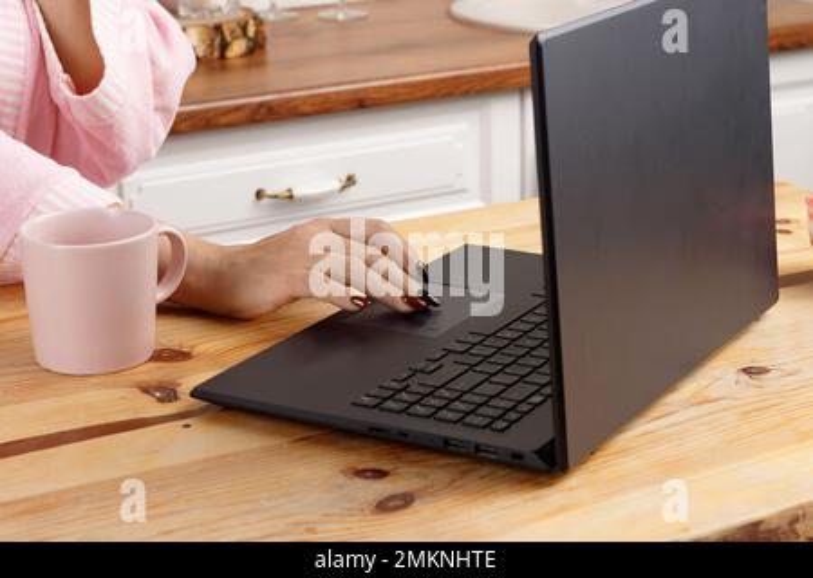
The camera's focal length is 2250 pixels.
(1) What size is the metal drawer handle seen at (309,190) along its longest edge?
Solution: about 11cm
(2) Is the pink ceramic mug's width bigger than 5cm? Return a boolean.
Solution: true
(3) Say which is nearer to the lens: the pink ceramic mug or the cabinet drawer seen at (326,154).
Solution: the pink ceramic mug
